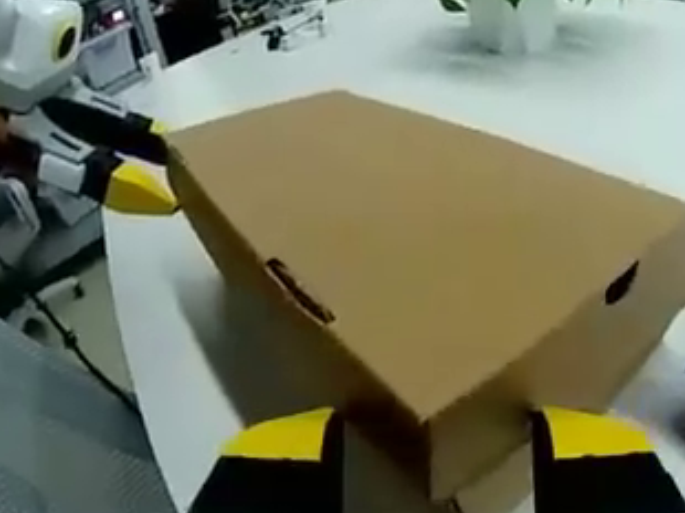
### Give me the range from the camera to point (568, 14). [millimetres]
The depth of point (568, 14) is 750 mm.

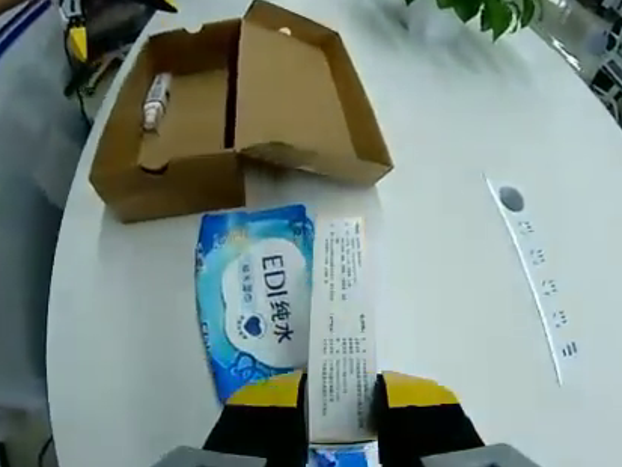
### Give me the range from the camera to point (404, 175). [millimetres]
The depth of point (404, 175) is 367 mm.

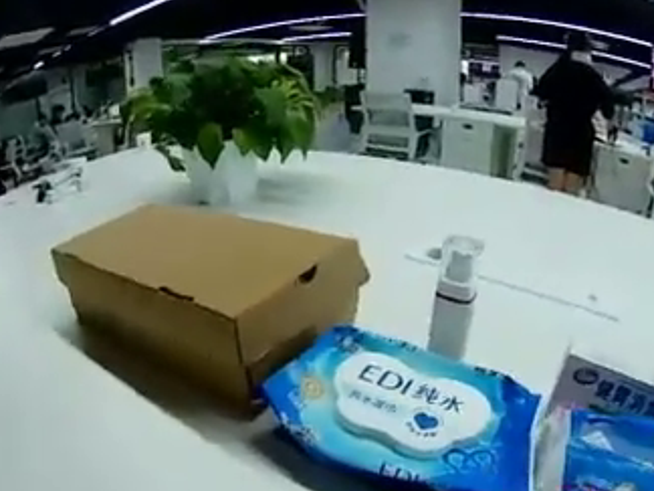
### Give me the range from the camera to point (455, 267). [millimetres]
The depth of point (455, 267) is 293 mm.

